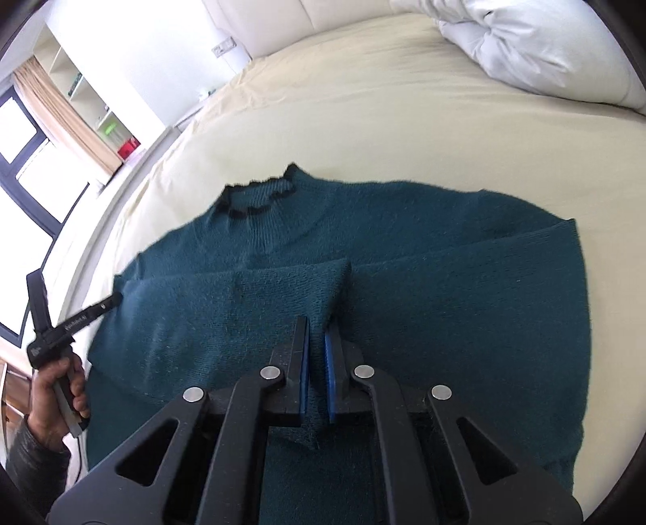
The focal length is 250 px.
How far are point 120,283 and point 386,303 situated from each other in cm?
32.2

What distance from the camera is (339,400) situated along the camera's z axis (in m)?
0.069

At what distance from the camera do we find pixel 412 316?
12.2 cm

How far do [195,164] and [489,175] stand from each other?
0.414 meters

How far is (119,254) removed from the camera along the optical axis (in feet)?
1.095

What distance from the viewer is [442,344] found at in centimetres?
10.8

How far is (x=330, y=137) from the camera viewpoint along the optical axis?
0.246 m

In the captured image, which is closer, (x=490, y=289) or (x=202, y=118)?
(x=490, y=289)

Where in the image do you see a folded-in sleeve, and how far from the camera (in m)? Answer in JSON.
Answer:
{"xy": [242, 299], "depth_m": 0.162}

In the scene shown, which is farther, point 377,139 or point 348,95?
point 348,95

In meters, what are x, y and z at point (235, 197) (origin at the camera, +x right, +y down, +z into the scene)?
(-0.082, -0.066, 0.239)

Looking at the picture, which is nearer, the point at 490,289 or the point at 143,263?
the point at 490,289

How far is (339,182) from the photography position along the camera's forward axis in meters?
0.197

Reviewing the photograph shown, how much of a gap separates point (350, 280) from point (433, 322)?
0.054m

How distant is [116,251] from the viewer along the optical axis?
352 millimetres

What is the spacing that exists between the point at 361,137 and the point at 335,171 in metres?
0.052

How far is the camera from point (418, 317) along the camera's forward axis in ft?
0.394

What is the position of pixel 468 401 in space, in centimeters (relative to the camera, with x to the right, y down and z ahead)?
(7.1, 6.5, 8.9)
